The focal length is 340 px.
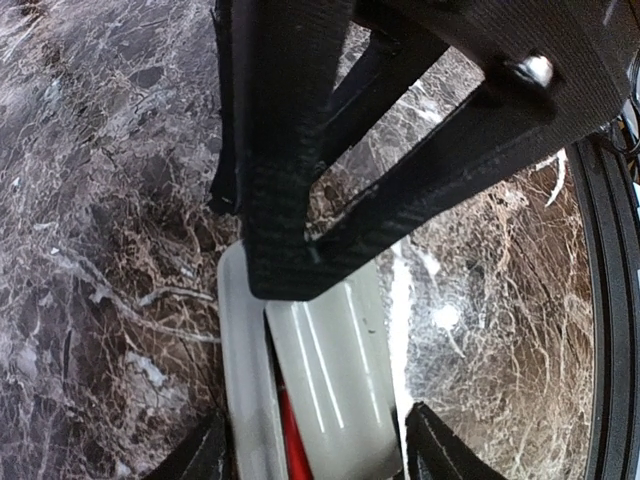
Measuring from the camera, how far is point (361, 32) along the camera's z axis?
17.3 centimetres

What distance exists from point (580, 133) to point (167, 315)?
120 mm

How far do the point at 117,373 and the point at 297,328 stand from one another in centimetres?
6.6

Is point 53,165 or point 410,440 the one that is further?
point 53,165

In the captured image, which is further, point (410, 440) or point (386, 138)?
point (386, 138)

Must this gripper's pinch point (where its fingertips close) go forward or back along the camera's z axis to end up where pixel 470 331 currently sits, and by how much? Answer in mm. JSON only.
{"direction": "forward", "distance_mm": 27}

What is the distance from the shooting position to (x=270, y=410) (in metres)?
0.08

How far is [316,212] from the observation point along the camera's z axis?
12.7 centimetres

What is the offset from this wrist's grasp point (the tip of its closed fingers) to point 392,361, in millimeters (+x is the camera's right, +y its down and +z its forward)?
(26, -13, 19)

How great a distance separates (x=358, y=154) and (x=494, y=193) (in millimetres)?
68

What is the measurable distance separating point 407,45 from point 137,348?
0.400ft

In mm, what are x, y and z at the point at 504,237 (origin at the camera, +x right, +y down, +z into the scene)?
(86, -2, 137)

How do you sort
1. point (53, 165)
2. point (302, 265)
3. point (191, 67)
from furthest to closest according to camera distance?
point (191, 67), point (53, 165), point (302, 265)

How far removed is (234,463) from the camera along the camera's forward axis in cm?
9.0

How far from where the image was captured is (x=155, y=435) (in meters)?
0.09

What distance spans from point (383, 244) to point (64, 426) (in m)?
0.12

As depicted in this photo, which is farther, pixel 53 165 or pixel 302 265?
pixel 53 165

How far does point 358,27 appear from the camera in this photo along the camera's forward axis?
6.88 inches

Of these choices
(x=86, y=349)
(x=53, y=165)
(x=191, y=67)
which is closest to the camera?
(x=86, y=349)

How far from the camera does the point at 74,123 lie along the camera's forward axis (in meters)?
0.12

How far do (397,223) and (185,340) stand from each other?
3.12 inches

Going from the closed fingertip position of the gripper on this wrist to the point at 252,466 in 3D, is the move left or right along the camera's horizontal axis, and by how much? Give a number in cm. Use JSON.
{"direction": "left", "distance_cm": 1.9}

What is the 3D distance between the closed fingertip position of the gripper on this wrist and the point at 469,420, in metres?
0.06

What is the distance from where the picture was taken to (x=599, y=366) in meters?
0.12

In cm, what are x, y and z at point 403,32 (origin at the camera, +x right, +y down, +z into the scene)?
(2.4, -5.3, 7.5)

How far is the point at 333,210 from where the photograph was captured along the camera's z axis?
129 millimetres

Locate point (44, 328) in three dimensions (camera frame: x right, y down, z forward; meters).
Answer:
(-0.096, 0.031, 0.095)
